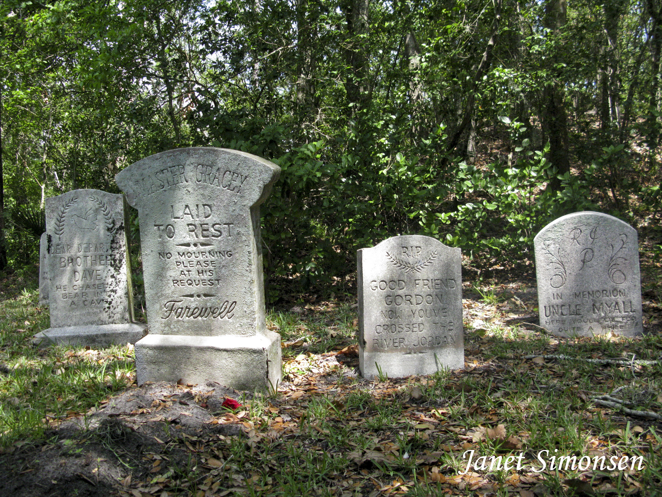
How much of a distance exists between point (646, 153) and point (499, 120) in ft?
10.2

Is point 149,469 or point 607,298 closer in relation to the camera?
point 149,469

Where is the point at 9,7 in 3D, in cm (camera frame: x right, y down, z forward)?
(-543, -407, 799)

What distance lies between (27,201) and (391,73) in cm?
1339

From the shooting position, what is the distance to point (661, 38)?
8.69 metres

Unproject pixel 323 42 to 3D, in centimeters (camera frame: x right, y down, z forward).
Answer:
(-12, -332, 764)

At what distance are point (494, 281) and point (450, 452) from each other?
5.38 m

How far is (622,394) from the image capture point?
3.28 meters

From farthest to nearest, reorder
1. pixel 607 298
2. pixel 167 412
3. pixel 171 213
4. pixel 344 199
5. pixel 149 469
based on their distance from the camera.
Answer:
pixel 344 199
pixel 607 298
pixel 171 213
pixel 167 412
pixel 149 469

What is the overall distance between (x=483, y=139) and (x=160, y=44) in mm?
9442

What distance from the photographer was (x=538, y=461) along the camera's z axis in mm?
2547

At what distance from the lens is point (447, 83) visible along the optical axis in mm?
7930

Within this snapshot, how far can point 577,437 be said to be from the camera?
2.67 metres

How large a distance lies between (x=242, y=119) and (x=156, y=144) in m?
1.95

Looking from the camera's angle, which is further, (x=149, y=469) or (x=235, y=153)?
(x=235, y=153)

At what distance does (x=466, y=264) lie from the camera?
840 centimetres

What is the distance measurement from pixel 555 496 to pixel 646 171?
510 inches

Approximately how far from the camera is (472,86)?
7.76 m

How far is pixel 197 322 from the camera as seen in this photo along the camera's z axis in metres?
3.91

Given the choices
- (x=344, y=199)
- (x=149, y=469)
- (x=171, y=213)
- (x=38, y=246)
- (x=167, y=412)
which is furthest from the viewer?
(x=38, y=246)

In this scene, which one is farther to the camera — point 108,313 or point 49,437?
point 108,313

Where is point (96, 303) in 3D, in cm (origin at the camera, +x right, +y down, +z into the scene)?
(-269, 63, 543)

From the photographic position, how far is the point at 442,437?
2.88m
